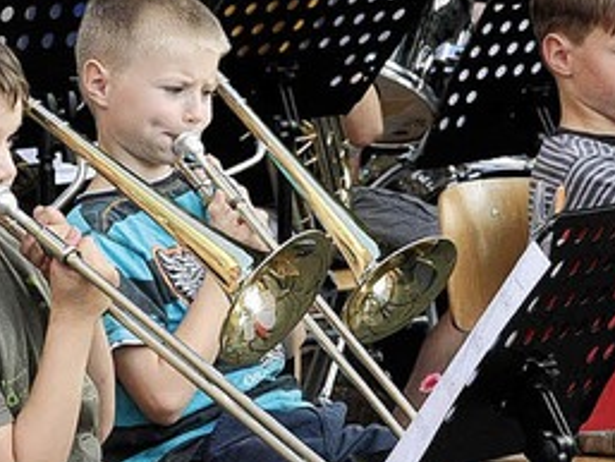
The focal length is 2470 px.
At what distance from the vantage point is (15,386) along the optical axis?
10.9 feet

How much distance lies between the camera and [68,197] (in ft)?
12.6

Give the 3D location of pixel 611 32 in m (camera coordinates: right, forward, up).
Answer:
(0.53, 4.34, 0.35)

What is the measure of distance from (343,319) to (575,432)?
0.58m

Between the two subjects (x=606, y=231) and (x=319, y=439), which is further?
(x=319, y=439)

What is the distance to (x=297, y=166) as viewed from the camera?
3856mm

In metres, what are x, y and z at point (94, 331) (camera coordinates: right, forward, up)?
(-0.29, 3.31, -0.13)

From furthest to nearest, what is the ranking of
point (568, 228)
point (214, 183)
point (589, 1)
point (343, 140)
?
point (343, 140), point (589, 1), point (214, 183), point (568, 228)

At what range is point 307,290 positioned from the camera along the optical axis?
135 inches

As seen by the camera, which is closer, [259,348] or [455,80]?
[259,348]

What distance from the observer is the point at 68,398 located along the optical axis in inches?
125

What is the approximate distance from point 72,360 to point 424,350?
1.45m

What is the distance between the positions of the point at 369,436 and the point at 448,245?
1.12 feet

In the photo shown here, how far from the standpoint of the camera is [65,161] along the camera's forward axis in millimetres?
5603

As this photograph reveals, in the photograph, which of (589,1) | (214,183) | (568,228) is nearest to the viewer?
(568,228)

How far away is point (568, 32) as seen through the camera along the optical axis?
437 centimetres

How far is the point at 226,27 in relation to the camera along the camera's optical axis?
4.50 metres

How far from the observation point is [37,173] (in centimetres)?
482

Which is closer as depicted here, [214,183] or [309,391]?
[214,183]

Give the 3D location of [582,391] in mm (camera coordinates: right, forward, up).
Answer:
(365, 3269, -213)

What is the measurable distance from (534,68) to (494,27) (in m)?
0.14

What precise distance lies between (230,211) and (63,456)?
1.81ft

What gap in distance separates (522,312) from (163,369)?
27.9 inches
